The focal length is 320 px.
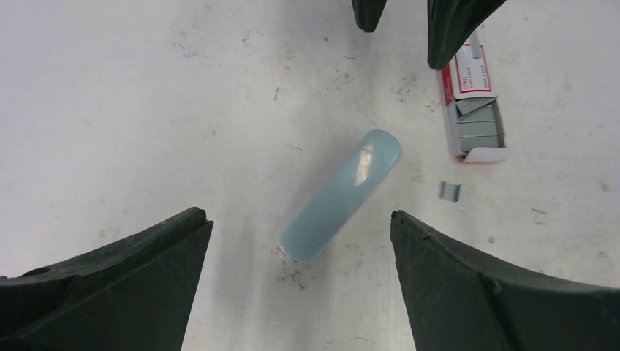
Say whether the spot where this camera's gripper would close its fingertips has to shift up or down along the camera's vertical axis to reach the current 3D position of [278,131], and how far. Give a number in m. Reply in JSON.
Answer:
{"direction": "up", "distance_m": 0.057}

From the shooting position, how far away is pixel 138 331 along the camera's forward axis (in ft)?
0.292

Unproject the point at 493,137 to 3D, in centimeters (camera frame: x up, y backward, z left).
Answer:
(3.4, -26.0, -15.3)

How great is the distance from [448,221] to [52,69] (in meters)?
0.365

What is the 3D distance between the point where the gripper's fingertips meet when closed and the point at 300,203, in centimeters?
10.3

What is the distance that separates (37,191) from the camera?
0.252m

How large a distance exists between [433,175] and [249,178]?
150mm

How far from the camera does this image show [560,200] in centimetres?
25.5

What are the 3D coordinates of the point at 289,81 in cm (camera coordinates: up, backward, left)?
(8.6, -27.8, 1.7)

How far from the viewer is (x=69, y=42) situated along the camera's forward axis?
28.5 centimetres

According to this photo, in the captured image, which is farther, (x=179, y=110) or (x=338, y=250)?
(x=179, y=110)

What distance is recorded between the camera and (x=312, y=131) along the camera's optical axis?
26.7 cm

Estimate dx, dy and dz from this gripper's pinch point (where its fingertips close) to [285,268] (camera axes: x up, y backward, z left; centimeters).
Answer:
(-5.0, -9.1, 1.2)

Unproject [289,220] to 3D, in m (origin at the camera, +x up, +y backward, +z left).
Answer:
(-0.032, -0.249, 0.015)

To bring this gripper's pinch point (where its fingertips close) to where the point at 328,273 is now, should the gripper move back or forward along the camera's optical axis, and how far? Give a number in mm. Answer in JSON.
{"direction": "forward", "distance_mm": 91}

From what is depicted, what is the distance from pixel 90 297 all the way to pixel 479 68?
0.295 m

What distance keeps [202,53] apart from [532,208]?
310 millimetres

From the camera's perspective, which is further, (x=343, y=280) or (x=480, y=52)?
(x=480, y=52)

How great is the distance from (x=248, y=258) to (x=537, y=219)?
9.09 inches

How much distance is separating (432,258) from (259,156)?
0.611 ft

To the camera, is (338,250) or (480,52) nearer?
(338,250)

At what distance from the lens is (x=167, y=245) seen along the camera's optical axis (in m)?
0.106

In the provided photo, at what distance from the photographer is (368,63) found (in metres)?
0.283

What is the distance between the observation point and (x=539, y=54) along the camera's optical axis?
0.287 m

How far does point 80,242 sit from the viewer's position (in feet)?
0.797
